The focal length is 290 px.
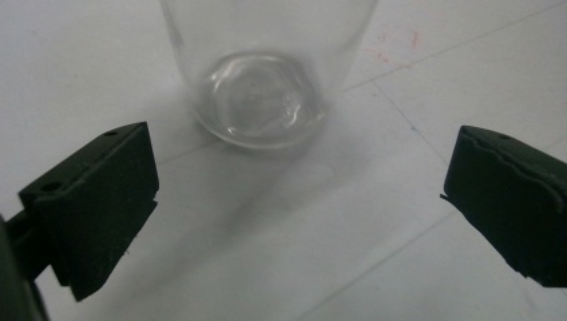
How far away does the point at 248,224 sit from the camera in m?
0.131

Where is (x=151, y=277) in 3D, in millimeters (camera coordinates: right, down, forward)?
(-53, 47, 116)

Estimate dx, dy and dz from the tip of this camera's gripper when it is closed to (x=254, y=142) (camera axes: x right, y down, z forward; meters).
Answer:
(-0.020, -0.005, 0.045)

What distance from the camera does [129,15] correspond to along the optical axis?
0.191 m

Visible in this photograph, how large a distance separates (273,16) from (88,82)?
127 mm

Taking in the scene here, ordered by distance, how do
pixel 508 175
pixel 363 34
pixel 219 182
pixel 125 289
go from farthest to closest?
pixel 363 34
pixel 219 182
pixel 125 289
pixel 508 175

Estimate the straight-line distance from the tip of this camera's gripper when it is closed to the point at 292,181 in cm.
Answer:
4.0

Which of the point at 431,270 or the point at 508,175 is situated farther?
the point at 431,270

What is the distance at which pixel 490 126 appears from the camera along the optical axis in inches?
7.06

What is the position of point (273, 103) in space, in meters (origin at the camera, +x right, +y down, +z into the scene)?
(-0.006, -0.033, 0.168)

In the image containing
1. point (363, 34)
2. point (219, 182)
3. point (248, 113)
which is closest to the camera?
point (219, 182)

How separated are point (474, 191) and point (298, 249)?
7.6cm

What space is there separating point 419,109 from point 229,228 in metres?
0.135

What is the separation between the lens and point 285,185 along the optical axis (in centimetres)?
14.4

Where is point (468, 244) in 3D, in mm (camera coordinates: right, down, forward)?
(90, 40, 139)

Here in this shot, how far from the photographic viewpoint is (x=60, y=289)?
109mm

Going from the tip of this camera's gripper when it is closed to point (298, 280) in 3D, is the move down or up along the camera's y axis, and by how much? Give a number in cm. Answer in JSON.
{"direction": "down", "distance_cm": 5.5}

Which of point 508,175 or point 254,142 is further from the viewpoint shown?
point 254,142

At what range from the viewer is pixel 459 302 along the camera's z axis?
125mm

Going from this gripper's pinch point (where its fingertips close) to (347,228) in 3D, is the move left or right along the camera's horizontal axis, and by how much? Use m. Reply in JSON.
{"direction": "right", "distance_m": 0.025}

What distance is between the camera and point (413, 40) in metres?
0.212

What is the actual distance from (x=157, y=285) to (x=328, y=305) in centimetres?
6.9

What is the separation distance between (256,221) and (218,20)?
0.144 metres

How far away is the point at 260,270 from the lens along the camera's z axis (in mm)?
122

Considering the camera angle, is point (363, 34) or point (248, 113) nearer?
point (248, 113)

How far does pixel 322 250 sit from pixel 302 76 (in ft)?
0.348

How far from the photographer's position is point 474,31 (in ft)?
0.744
